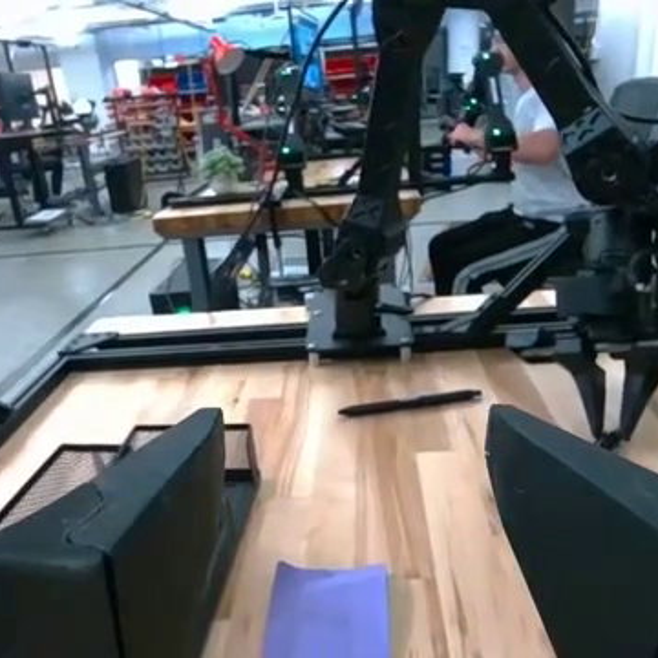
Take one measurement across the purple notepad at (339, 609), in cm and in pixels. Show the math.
True span ≈ 7.6 cm
Edge pixels: (269, 609), (388, 609)
Apparent span = 388 − 269 = 119 px
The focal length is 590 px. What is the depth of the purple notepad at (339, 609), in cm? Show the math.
Distance from the camera = focal length × true span / apparent span = 590 × 7.6 / 119 = 37.7 cm
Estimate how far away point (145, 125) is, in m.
5.232
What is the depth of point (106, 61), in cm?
506.7
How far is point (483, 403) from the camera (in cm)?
59.1
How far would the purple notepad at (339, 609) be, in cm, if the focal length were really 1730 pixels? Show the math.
Distance from the camera = focal length × true span / apparent span = 1730 × 7.6 / 119 = 110.5 cm
